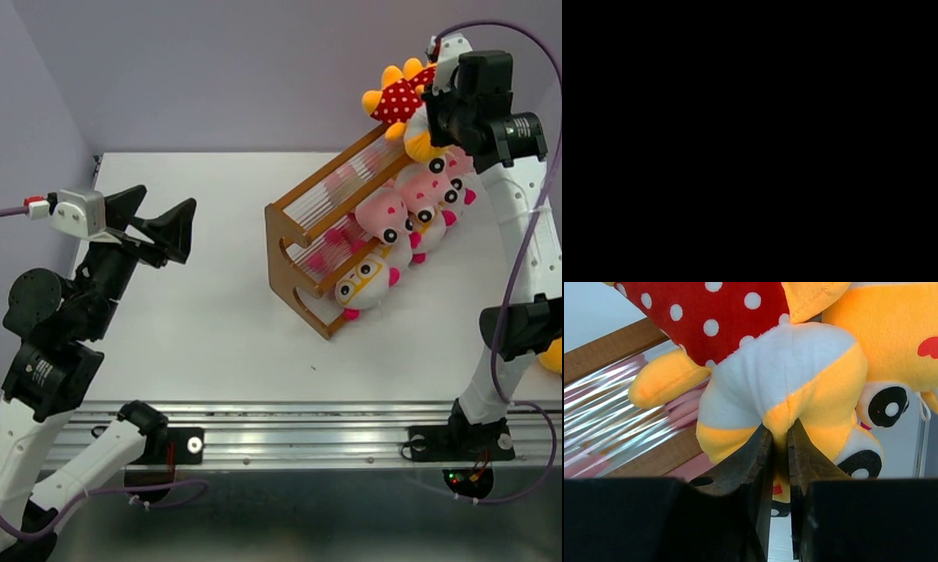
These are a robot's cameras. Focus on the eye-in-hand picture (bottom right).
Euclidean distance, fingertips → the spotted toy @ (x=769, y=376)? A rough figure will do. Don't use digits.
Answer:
Three centimetres.
